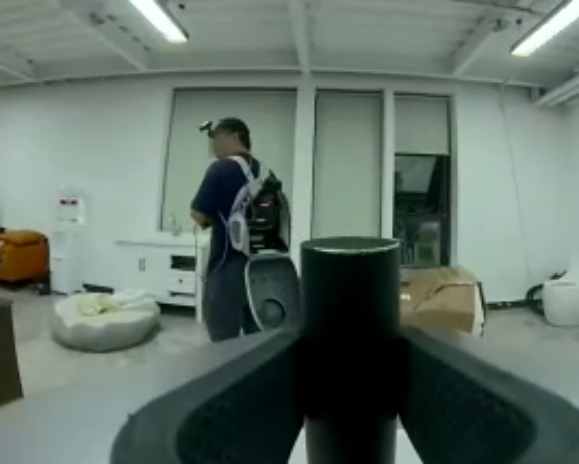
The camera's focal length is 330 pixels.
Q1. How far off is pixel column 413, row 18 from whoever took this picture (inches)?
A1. 94.0 inches

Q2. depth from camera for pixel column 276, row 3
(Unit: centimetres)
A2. 238.5 centimetres

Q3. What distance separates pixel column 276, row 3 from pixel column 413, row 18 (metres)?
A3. 1.254 metres

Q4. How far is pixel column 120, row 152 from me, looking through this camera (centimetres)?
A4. 379.3 centimetres

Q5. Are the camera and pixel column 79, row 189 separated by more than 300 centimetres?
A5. yes

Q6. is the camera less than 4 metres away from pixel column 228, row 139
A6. yes

